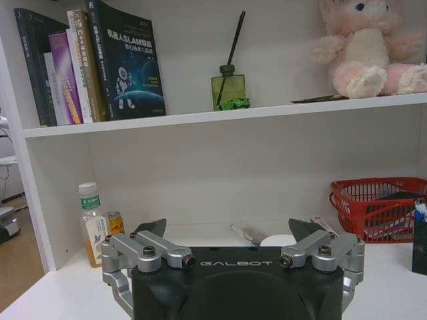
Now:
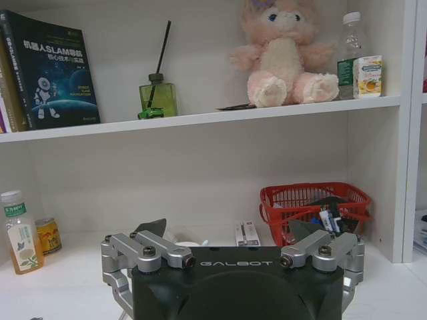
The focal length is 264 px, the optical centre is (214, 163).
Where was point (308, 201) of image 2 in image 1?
[377, 195]
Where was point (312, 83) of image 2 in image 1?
[412, 73]
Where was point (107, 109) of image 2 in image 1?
[171, 101]
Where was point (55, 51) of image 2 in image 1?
[130, 41]
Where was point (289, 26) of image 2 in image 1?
[380, 15]
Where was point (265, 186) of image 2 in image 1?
[333, 180]
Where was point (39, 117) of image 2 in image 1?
[119, 107]
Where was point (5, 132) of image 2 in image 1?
[82, 122]
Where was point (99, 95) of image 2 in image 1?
[165, 86]
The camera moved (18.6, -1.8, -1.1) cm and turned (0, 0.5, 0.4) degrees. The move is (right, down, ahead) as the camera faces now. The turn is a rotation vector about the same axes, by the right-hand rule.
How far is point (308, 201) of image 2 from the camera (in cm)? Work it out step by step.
Match in image 1: (377, 195)
Lens distortion: small
Corrected for the turn = (377, 195) rotated by (0, -0.5, -0.4) degrees = (374, 194)
Disparity in x = 374 - 308 = 66 px
Pixels from centre = 374 - 214 = 160 px
Depth = (focal length * move right - pixels from centre * move ahead) / disparity = (264 * 18.6 - 160 * (-1.1)) / 66 = (4910.4 - (-176)) / 66 = 5086.4 / 66 = 77.1 cm
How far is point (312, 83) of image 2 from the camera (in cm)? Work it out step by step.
Match in image 1: (412, 73)
Lens distortion: small
Corrected for the turn = (412, 73) rotated by (0, -0.5, -0.4) degrees = (408, 72)
Disparity in x = 408 - 312 = 96 px
Pixels from centre = 408 - 214 = 194 px
Depth = (focal length * move right - pixels from centre * move ahead) / disparity = (264 * 18.6 - 194 * (-1.1)) / 96 = (4910.4 - (-213.4)) / 96 = 5123.8 / 96 = 53.4 cm
